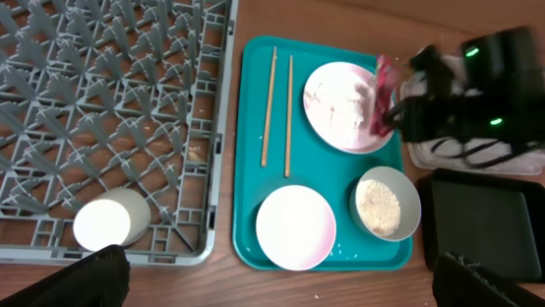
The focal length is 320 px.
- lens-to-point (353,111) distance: 59.6 centimeters.
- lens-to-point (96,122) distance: 44.2 centimeters.
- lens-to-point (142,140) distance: 45.5 centimeters.
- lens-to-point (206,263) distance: 46.2 centimeters.
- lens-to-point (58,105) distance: 47.3 centimeters.
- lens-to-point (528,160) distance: 60.5 centimeters.
